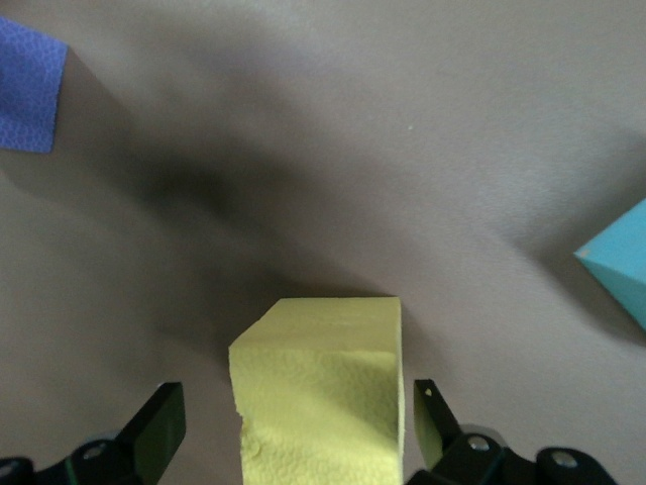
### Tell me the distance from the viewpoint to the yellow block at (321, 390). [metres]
0.123 m.

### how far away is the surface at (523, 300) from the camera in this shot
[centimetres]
17.2 cm.

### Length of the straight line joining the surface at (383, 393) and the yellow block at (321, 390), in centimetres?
1.9 cm.

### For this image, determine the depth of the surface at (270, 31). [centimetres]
17.9 cm.

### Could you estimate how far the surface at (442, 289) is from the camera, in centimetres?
17.8 cm.

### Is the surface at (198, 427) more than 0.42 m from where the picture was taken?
No.

